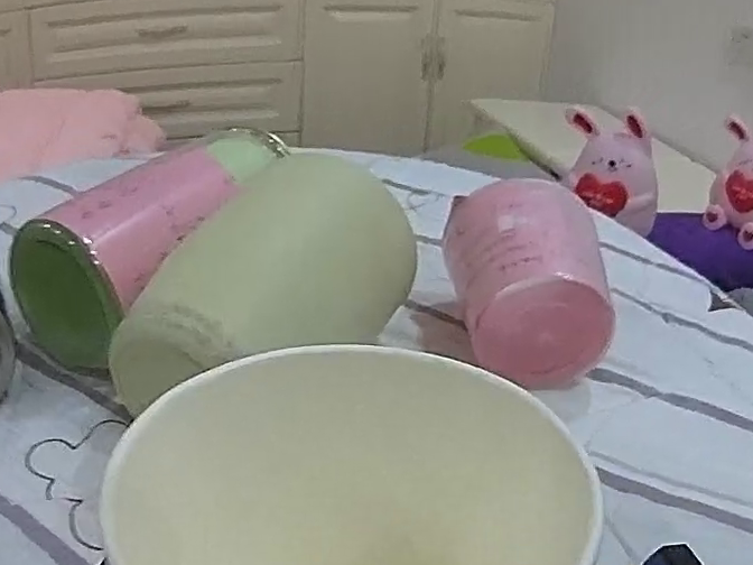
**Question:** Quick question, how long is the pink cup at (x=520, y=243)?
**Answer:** 3.4 inches.

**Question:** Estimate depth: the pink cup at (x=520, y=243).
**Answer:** 9.8 inches.

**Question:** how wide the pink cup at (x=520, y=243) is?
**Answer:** 2.2 inches.

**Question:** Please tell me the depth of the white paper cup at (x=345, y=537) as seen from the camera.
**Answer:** 5.4 inches.

